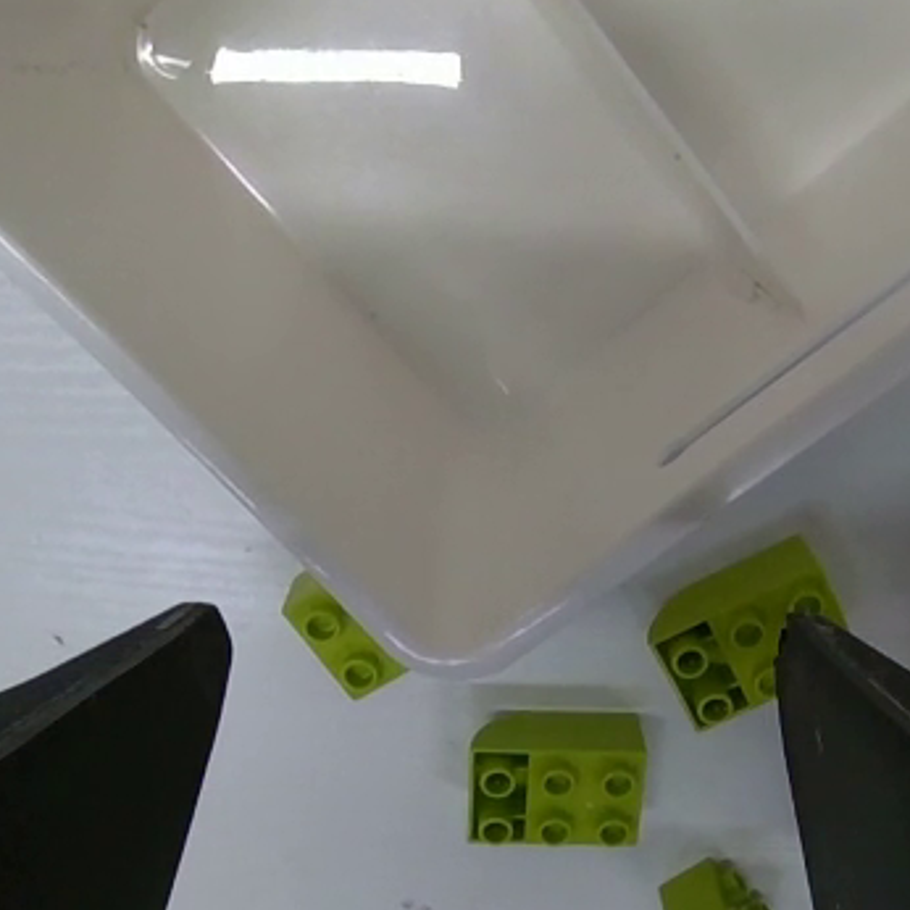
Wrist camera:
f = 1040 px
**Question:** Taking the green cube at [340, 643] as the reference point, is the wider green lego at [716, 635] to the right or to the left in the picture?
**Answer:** right

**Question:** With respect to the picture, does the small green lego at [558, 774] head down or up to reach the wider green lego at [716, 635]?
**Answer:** up

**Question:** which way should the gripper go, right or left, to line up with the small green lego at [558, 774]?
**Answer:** right

